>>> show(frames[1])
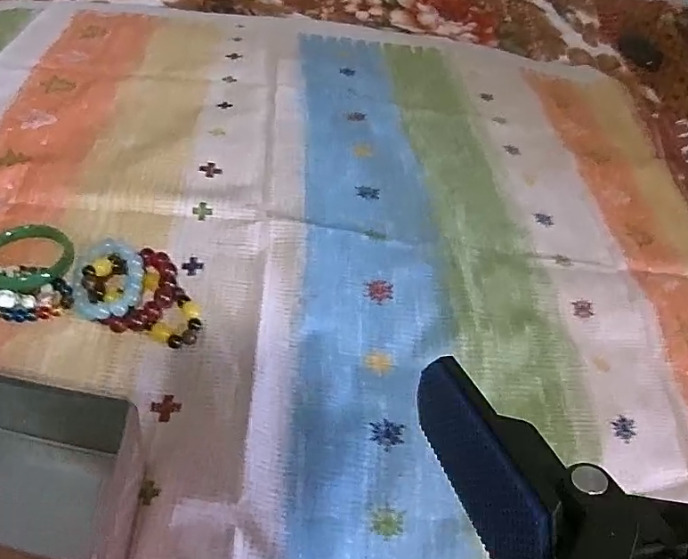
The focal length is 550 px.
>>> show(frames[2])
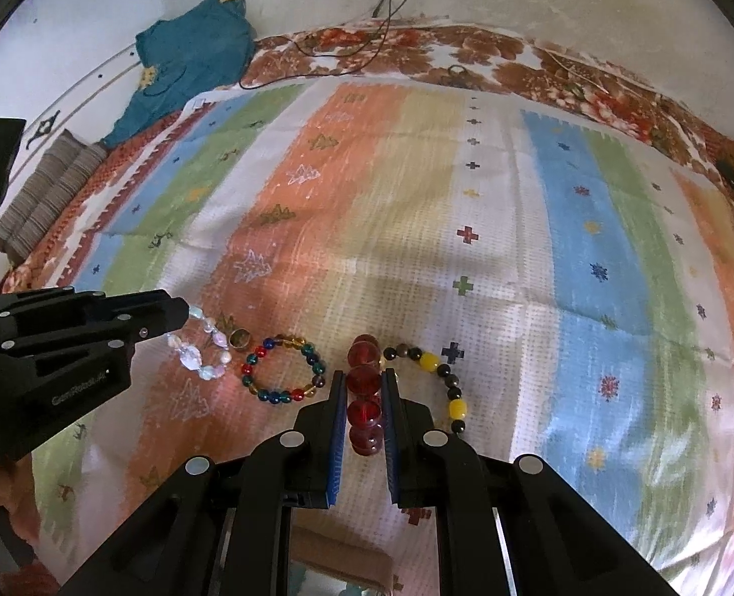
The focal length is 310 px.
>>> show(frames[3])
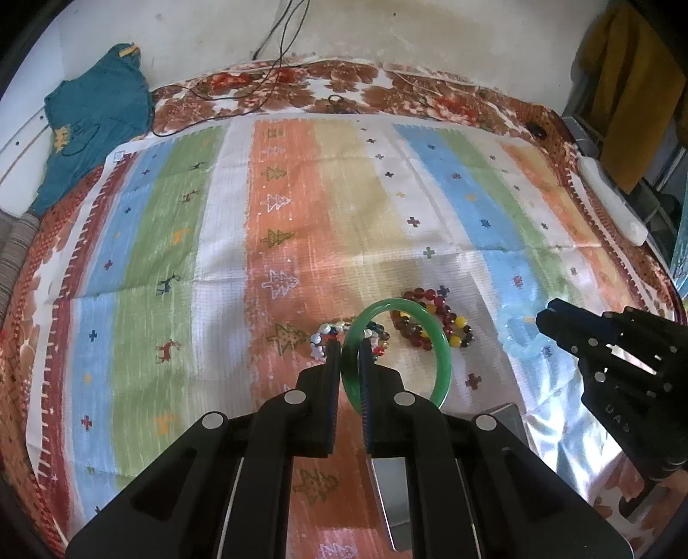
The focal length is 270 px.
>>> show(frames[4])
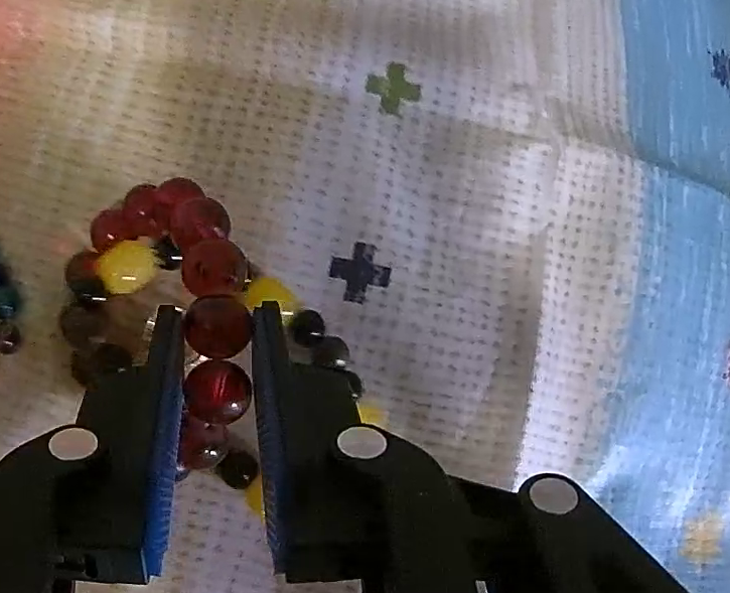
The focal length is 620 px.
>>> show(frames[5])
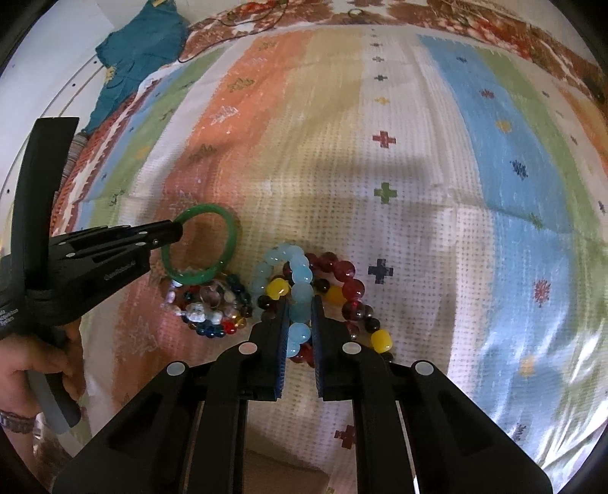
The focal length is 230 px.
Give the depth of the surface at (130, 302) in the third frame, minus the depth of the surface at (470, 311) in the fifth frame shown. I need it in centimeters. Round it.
13 centimeters.
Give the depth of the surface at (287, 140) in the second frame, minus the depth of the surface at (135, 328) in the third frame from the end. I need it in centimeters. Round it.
14 centimeters.
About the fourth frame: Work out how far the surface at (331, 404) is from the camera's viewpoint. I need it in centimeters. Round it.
Approximately 10 centimeters.
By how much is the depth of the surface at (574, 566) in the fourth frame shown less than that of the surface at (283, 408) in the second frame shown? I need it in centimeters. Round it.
14 centimeters.
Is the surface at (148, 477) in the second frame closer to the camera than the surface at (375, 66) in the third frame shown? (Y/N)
Y.
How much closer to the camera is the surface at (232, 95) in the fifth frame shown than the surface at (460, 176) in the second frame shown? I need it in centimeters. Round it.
5 centimeters.
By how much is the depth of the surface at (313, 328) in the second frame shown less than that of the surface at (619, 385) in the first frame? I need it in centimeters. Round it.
16 centimeters.
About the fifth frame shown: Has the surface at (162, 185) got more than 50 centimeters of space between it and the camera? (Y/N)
N.
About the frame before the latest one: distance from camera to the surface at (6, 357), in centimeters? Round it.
Approximately 15 centimeters.
